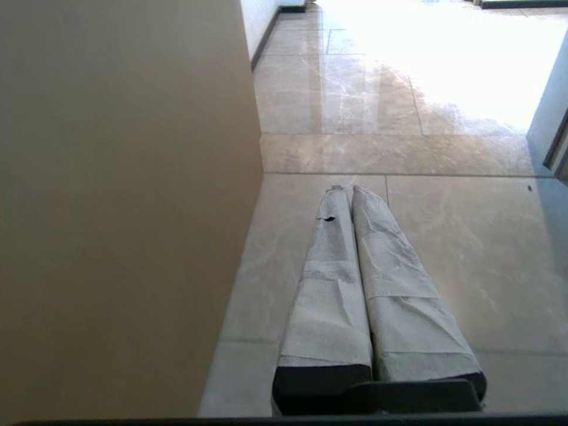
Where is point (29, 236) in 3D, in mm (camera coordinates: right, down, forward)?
(-222, 21, 356)

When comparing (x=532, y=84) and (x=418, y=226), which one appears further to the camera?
(x=532, y=84)

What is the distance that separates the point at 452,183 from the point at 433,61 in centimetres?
100.7

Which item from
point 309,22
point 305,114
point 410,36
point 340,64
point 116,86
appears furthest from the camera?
point 309,22

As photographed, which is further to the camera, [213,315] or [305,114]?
[305,114]

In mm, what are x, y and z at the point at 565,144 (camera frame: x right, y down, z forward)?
(838, -204, 1081)

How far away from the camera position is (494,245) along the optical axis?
0.972 metres

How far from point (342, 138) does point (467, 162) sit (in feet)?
1.454

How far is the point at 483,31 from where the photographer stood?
2153mm

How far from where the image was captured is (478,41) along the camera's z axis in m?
2.049

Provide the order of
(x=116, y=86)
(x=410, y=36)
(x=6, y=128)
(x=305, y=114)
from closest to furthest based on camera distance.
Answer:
1. (x=6, y=128)
2. (x=116, y=86)
3. (x=305, y=114)
4. (x=410, y=36)

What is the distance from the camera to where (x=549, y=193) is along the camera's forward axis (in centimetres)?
109.7

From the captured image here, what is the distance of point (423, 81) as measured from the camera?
172.6 centimetres

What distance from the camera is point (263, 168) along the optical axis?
4.208 feet

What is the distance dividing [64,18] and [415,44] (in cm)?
207.5

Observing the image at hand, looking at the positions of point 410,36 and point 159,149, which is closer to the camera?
point 159,149

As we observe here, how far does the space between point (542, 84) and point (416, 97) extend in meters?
0.575

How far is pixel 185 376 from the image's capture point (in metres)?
0.685

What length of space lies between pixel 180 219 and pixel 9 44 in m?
0.364

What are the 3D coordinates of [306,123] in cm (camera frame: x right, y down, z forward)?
(9.2, -35.0, 152.5)

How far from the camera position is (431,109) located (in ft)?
5.035

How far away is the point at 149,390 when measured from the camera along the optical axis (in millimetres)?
567

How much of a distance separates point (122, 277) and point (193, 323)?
0.842 ft
